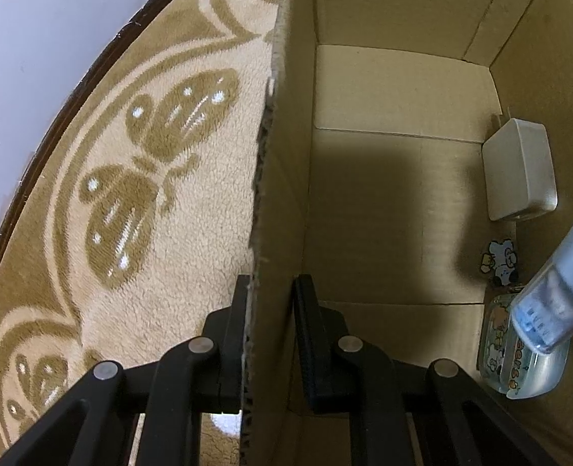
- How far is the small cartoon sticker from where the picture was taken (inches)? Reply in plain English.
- In camera coordinates, the small cartoon sticker has a depth of 5.9 inches.
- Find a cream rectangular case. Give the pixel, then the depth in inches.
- (519, 170), 4.8 inches
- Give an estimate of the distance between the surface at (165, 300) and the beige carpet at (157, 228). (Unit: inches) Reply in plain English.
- Between the surface at (165, 300) and the beige carpet at (157, 228), the distance is 2.0 inches.
